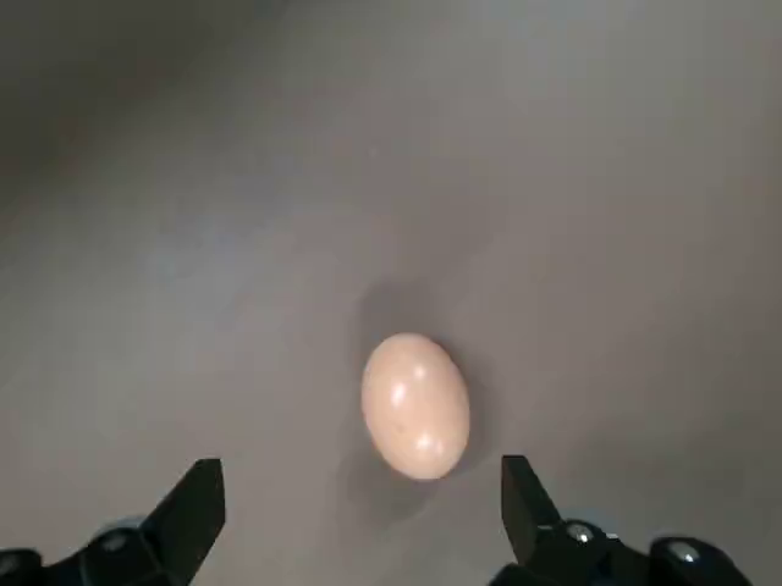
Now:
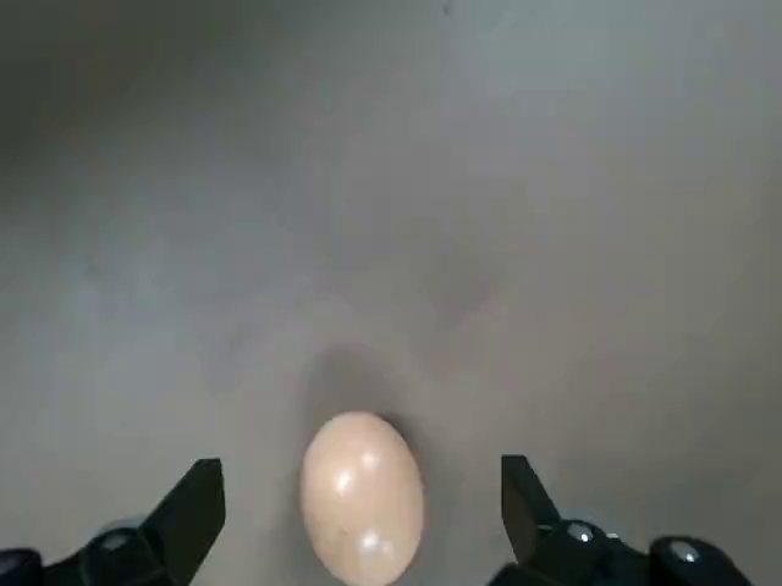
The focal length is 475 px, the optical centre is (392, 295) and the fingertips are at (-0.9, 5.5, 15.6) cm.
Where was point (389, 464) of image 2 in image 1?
[437, 374]
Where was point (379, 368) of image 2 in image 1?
[420, 295]
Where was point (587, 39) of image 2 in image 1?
out of view
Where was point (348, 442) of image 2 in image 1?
[401, 355]
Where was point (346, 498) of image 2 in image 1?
[401, 402]
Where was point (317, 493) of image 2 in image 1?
[377, 395]
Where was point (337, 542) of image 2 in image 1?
[395, 439]
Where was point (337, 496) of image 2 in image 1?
[394, 400]
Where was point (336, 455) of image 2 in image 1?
[391, 366]
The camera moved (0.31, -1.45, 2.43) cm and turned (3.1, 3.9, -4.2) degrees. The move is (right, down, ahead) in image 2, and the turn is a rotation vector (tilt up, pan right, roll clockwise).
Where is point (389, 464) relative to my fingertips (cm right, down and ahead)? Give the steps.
Match in image 1: (437, 374)
Lens distortion: small
With the camera's turn undone = (437, 374) rotated by (-3.1, -3.9, 4.2) degrees = (398, 402)
Parallax in y = 402 - 464 = -62 px
Pixels from centre = 402 - 295 = 107 px
Depth = (focal length · move down - pixels from centre · move ahead) / parallax = (475 · (-1.45) - 107 · 2.43) / (-62) = (-688.75 - 260.01) / (-62) = -948.76 / (-62) = 15.3 cm
Right of the camera = (x - centre x) · depth / focal length = (389 - 392) · 15.3 / 475 = -0.1 cm
Down from the camera = (y - centre y) · depth / focal length = (464 - 295) · 15.3 / 475 = 5.4 cm
Offset = (right, down, depth) - fingertips = (-0.1, 5.4, 15.3) - (-0.9, 5.5, 15.6) = (0.8, -0.1, -0.3) cm
Would closing now pinch that exact spot? yes
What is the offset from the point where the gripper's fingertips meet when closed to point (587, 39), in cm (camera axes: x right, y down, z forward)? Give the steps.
Match in image 1: out of view, so can't triangulate
Depth by eye ≈ 22.1 cm
Right of the camera ≈ 9.2 cm
Down from the camera ≈ -12.1 cm
Offset = (right, down, depth) - fingertips = (9.2, -12.1, 22.1) - (-0.9, 5.5, 15.6) = (10.1, -17.6, 6.5) cm
Would closing now pinch that exact spot? no
